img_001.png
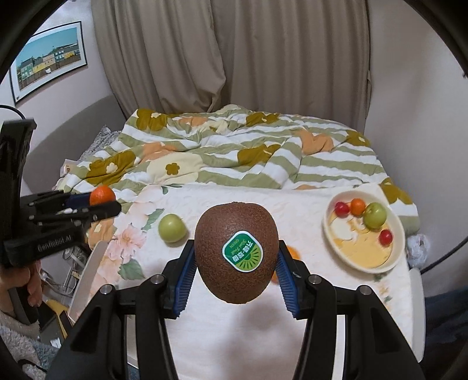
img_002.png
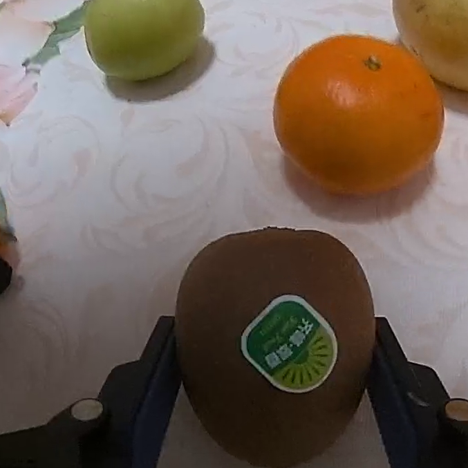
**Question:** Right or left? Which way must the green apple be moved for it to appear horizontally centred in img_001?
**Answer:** left

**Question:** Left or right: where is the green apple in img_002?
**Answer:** left

